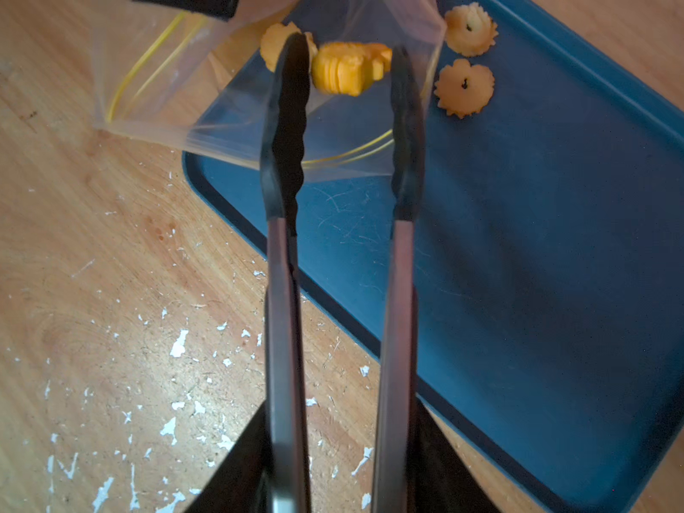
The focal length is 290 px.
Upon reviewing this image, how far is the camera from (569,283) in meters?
0.208

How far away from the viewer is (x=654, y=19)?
0.231 meters

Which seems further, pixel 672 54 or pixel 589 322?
pixel 672 54

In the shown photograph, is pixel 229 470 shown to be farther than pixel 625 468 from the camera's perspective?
No

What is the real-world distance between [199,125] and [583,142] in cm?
29.3

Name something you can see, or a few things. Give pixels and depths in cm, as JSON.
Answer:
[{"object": "blurred orange cookie", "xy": [346, 67], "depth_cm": 11.8}]

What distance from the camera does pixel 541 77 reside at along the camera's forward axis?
0.731 ft

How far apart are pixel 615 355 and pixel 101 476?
1.213 ft

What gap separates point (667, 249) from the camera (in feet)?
0.690

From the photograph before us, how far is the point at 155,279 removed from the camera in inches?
8.55

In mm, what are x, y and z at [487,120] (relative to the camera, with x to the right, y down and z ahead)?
(113, -98, 219)

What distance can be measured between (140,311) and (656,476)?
38.0cm

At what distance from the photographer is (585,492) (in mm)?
197

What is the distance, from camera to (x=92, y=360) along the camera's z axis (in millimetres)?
212

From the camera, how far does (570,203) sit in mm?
214

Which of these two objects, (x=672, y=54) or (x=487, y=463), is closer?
(x=487, y=463)

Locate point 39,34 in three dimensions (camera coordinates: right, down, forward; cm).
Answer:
(-25.6, -17.5, 23.8)

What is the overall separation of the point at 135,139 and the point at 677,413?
17.11 inches
